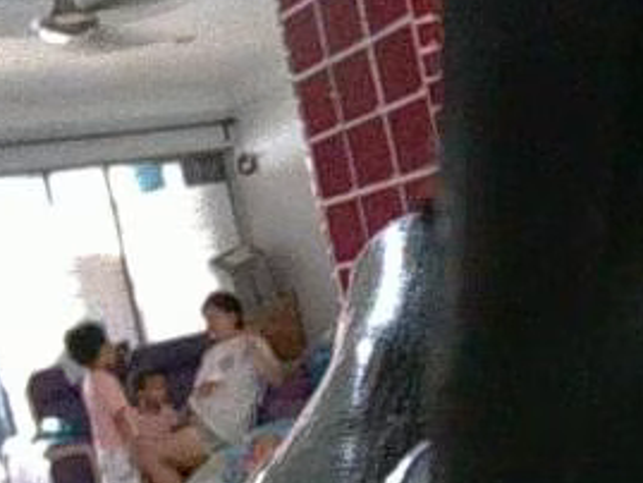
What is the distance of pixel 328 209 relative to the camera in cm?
74.9

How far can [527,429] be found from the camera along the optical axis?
0.186 ft

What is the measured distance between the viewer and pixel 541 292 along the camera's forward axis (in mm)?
57

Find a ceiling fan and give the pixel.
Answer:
[51,15]

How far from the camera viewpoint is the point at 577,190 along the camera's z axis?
56 mm

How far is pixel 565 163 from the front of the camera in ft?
0.184

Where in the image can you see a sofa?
(170, 359)
